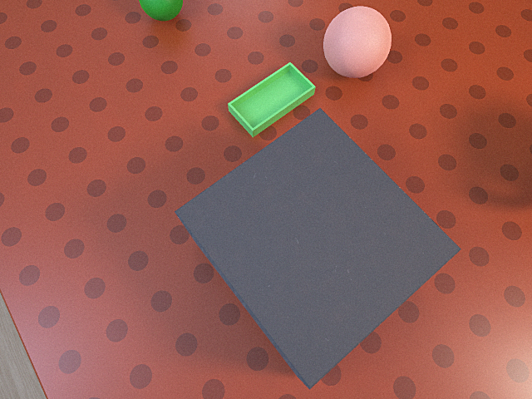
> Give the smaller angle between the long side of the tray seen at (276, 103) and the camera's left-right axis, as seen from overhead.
39 deg
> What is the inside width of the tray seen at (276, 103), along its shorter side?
30 mm
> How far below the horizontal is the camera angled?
69 deg
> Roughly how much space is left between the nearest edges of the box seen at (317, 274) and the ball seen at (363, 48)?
76 mm
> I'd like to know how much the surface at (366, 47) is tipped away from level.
50 deg
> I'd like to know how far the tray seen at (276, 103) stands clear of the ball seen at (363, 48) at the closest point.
21 mm
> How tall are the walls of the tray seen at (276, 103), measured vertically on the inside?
9 mm
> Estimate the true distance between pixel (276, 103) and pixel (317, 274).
176 mm
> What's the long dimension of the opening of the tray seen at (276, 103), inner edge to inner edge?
65 mm
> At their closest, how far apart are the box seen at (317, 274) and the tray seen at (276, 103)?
44 mm
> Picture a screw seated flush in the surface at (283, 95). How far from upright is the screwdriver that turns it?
0 deg
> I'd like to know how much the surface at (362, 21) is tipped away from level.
9 deg
